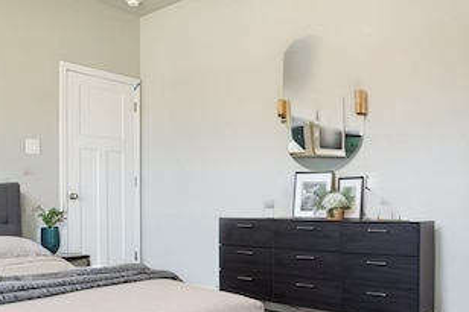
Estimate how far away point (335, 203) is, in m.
3.664
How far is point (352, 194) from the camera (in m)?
3.729
